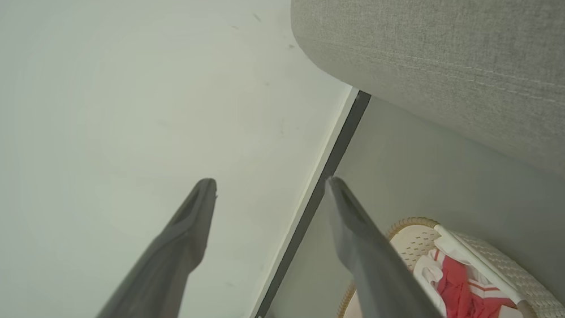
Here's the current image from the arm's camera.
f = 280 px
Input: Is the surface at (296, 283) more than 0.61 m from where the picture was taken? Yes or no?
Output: yes
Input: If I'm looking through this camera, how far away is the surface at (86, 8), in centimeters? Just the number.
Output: 49.5
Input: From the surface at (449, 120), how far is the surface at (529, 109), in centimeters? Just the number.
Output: 8.2
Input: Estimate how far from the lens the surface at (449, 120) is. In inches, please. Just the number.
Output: 9.1
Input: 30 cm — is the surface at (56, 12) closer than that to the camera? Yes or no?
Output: no
